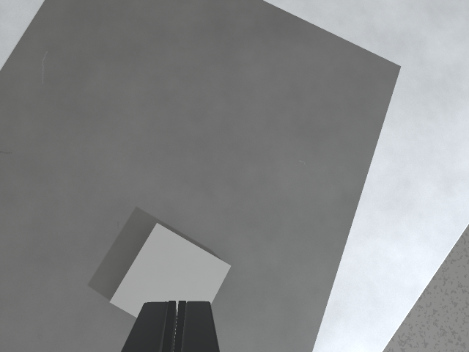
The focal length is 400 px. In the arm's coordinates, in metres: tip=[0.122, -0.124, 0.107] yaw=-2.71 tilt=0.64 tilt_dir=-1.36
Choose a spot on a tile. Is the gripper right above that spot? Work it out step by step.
Tile: pixel (169, 273)
Spot straight below the gripper: (158, 281)
Gap right in the picture ≈ 0.009 m
Gap up in the picture ≈ 0.006 m
Picture right, in the arm's axes = (cos(yaw), sin(yaw)) = (cos(-2.71), sin(-2.71)) = (-0.908, -0.418)
Picture up, in the arm's axes = (-sin(yaw), cos(yaw)) = (0.418, -0.908)
Move = gap right × picture right + gap up × picture up = 0.009 × (-0.908, -0.418) + 0.006 × (0.418, -0.908) = (-0.006, -0.009) m
New position = tip + move = (0.122, -0.124) + (-0.006, -0.009) = (0.116, -0.133) m
Length of the move = √((-0.006)² + (-0.009)²) = 0.011 m
Lined up (within 0.02 m)? 0.011 < 0.02, so yes
